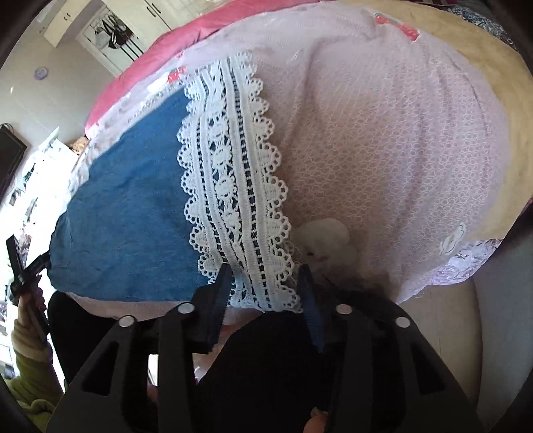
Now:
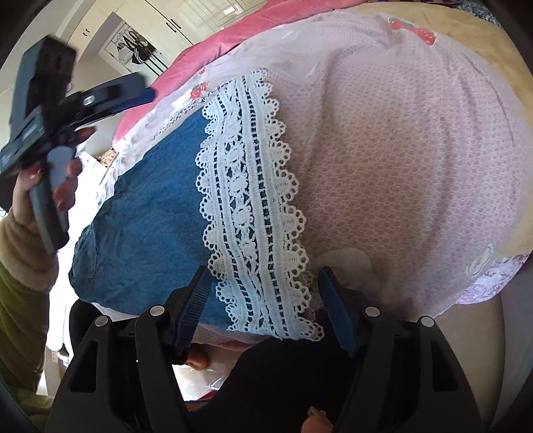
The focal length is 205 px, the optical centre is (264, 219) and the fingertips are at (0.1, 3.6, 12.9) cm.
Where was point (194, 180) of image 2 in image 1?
[176, 155]
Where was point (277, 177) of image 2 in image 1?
[260, 149]
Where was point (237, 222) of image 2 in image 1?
[219, 194]
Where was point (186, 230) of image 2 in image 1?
[167, 205]
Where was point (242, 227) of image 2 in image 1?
[225, 198]
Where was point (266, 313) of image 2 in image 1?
[248, 284]
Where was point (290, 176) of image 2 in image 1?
[273, 149]
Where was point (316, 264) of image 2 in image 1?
[297, 234]
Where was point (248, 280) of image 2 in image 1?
[230, 252]
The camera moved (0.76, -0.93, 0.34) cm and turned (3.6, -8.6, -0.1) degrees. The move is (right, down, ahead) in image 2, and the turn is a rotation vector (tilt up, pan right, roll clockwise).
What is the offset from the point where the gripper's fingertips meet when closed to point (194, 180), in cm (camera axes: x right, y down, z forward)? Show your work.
In image 1: (176, 155)
Lens distortion: too large to triangulate
Estimated depth ≈ 16.3 cm
Right of the camera ≈ -5.8 cm
Down from the camera ≈ -3.3 cm
Offset = (right, down, depth) - fingertips = (-5.8, -3.3, 16.3) - (0.1, 3.6, 12.9) = (-5.9, -6.9, 3.4) cm
Between the fingers? no
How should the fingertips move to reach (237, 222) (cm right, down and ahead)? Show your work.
In image 1: (219, 194)
Lens distortion: small
Corrected for the turn = (219, 194) rotated by (-3.6, 8.6, 0.1) degrees = (251, 207)
Shift in y = 207 - 222 = -15 px
Pixels from centre = 207 - 219 = -12 px
Depth = (focal length × move down - pixels from centre × move ahead) / shift = (205 × (-0.93) - (-12) × 0.34) / (-15) = (-190.65 - (-4.08)) / (-15) = -186.57 / (-15) = 12.4 cm
Right of the camera = (x - centre x) × depth / focal length = (237 - 264) × 12.4 / 205 = -1.6 cm
Down from the camera = (y - centre y) × depth / focal length = (222 - 219) × 12.4 / 205 = 0.2 cm
Offset = (right, down, depth) - fingertips = (-1.6, 0.2, 12.4) - (0.1, 3.6, 12.9) = (-1.7, -3.4, -0.5) cm
Between the fingers? no
